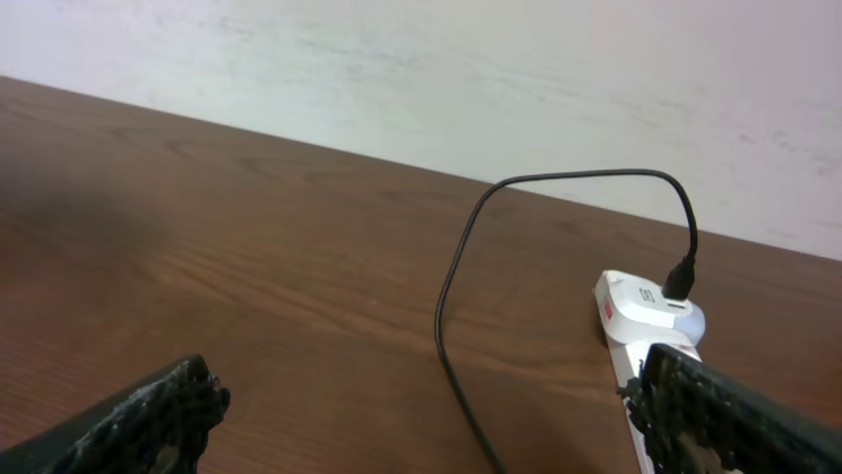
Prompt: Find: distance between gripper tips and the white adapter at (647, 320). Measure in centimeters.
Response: 28.5 centimeters

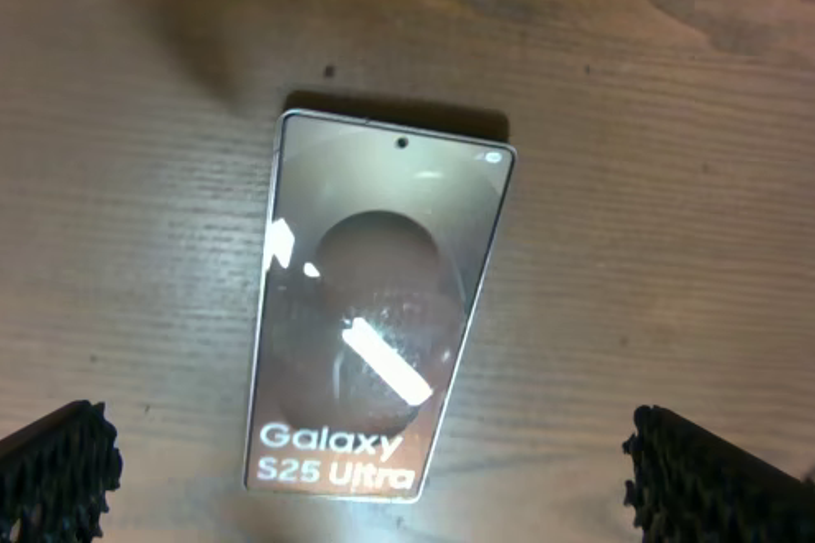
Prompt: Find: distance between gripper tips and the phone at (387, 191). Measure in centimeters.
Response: 9.6 centimeters

